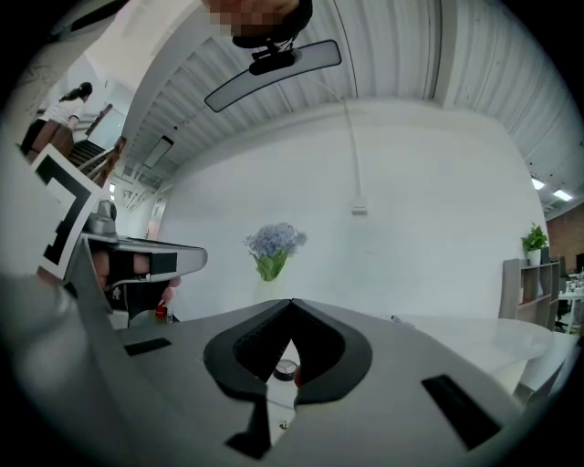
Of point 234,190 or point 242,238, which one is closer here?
point 242,238

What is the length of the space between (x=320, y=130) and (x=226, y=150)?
1.272 m

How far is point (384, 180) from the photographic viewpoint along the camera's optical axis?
0.736m

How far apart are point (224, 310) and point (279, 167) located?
4.100ft

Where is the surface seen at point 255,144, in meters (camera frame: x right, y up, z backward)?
(-0.412, 0.956, -1.357)

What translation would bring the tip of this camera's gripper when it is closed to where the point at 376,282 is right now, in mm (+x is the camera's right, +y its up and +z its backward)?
(442, -215, -514)

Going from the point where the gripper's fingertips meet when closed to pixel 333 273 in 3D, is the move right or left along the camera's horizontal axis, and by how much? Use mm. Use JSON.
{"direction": "right", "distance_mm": 234}

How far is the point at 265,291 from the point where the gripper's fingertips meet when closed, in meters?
0.238

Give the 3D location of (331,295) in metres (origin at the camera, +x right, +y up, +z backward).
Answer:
(0.215, -0.351, -0.691)

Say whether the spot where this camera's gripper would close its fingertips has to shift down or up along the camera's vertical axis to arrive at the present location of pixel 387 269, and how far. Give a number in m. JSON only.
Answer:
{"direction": "down", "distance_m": 0.150}

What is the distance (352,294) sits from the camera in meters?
0.651

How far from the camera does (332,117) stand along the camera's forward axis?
1.049 m

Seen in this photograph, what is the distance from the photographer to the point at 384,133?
0.810 meters

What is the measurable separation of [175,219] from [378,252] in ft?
7.979

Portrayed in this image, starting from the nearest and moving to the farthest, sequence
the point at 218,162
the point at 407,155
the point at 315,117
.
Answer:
1. the point at 407,155
2. the point at 315,117
3. the point at 218,162

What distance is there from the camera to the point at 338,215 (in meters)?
0.796

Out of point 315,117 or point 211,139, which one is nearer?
point 315,117

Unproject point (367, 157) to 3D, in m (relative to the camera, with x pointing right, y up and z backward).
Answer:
(0.521, 0.508, -0.819)

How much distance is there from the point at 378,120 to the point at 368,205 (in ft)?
2.732

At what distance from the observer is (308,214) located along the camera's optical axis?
0.874 m

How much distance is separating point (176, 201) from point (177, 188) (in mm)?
358

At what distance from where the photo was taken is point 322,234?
31.65 inches

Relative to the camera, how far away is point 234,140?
1598mm

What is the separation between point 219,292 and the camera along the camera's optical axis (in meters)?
0.994

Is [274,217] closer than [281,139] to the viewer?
Yes

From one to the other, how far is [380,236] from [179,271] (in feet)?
2.682

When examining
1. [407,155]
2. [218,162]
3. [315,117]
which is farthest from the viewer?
[218,162]
